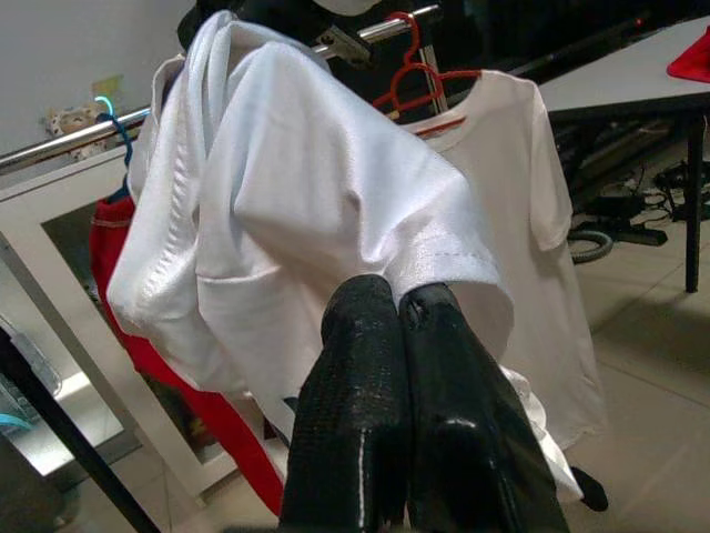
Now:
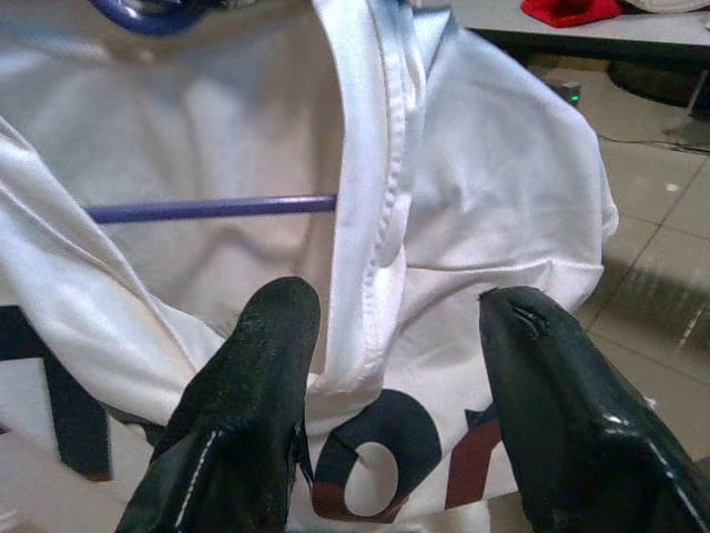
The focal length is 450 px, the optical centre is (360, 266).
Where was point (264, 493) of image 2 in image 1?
on the gripper
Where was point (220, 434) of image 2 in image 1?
on the gripper
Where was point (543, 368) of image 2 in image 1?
on the gripper
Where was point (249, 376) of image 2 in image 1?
on the gripper
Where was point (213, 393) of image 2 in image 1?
on the gripper
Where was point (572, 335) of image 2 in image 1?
on the gripper
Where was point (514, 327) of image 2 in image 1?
on the gripper
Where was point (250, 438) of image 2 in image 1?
on the gripper
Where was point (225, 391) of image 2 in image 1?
on the gripper
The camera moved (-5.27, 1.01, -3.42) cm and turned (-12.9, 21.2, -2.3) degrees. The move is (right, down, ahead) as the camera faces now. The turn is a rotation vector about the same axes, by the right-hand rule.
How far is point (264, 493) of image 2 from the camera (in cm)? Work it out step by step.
Same point in image 1: it moves with the camera, so can't triangulate
Depth by eye ≈ 6.5 cm
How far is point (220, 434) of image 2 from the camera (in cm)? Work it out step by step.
Same point in image 1: it moves with the camera, so can't triangulate
Depth by eye ≈ 5.9 cm
